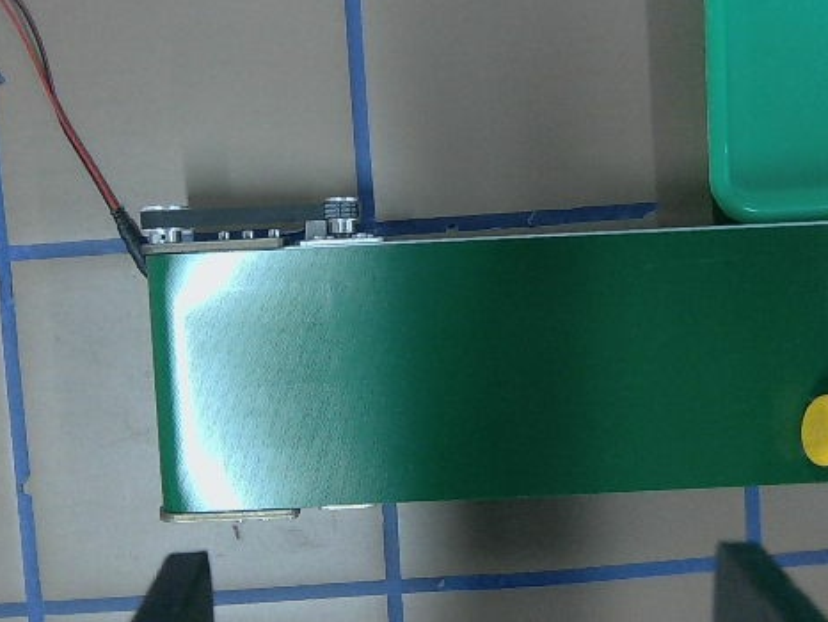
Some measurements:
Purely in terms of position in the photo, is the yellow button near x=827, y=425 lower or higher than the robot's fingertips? The yellow button near x=827, y=425 is higher in the photo.
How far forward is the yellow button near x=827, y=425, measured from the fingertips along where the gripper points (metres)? About 0.284 m along the axis.
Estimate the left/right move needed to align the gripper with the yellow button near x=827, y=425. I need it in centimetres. Roughly 22.1 cm right.
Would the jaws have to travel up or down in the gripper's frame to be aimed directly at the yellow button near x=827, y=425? Shift down.
